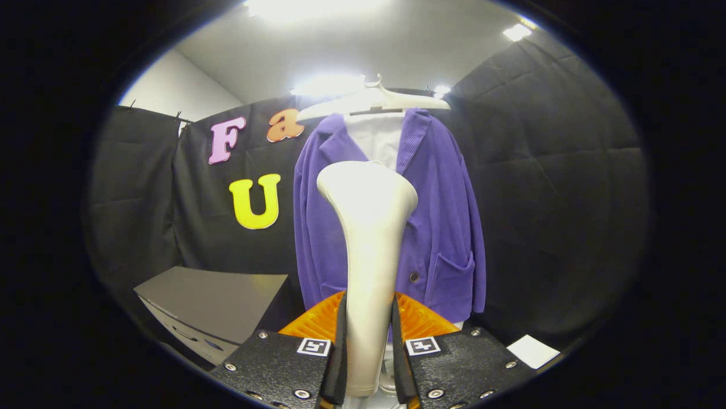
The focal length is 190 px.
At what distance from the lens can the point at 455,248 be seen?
33.3cm

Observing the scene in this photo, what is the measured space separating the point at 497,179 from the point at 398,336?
2.854 feet

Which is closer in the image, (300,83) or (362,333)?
(362,333)

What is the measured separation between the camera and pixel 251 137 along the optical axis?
0.923m

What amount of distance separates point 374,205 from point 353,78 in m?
3.076

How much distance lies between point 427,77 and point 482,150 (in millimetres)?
2484

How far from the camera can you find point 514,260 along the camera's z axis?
0.584 meters

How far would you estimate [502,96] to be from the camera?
0.528 m

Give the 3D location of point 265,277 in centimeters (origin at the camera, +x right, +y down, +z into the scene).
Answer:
(-26.6, 22.2, 43.5)

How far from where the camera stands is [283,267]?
2.967 feet

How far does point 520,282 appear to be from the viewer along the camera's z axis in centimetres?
52.7

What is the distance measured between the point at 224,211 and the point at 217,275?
23.16 inches

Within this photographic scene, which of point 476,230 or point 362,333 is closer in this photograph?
point 362,333

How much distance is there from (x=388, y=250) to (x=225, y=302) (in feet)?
1.405

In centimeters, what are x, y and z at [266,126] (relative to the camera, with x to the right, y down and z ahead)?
(-56.8, -53.4, 94.2)

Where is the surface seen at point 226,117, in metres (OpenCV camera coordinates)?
(-0.888, -0.653, 0.880)

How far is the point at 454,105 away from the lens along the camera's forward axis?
0.883m

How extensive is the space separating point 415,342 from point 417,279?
0.307 meters

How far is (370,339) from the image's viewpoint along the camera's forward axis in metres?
0.092

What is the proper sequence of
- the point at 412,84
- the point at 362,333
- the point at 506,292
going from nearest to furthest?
the point at 362,333 < the point at 506,292 < the point at 412,84

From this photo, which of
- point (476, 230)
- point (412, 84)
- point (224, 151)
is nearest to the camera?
point (476, 230)

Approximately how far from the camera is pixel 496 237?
70.5 centimetres

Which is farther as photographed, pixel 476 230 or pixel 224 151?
pixel 224 151
